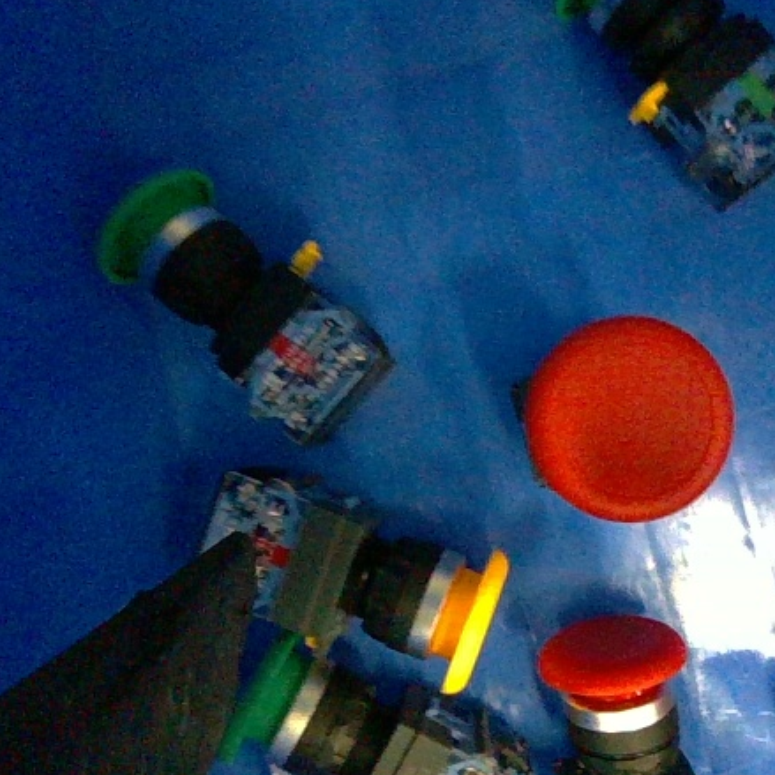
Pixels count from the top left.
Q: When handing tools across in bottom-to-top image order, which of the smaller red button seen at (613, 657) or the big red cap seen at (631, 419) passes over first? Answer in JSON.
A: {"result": "the smaller red button"}
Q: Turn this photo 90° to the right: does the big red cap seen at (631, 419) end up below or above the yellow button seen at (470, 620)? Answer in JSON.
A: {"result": "below"}
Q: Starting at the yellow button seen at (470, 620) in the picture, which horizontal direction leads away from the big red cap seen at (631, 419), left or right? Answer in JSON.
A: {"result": "left"}
